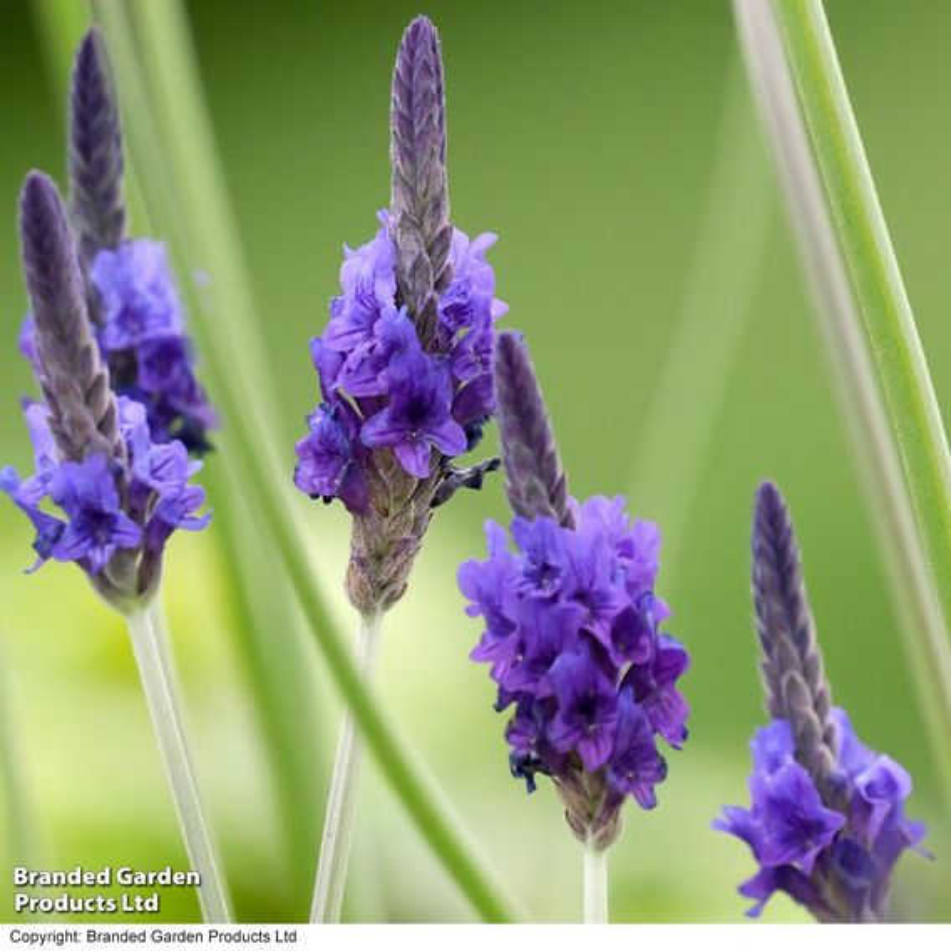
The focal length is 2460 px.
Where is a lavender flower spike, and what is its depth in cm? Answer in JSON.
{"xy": [395, 392], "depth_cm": 24.5}
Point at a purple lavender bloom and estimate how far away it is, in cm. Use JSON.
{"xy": [812, 760], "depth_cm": 23.9}
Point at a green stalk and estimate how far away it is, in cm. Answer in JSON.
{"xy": [344, 791], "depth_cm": 24.9}
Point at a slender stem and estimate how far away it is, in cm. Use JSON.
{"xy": [176, 759], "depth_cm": 25.0}
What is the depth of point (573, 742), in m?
0.239
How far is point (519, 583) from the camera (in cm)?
24.0
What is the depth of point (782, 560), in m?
0.235
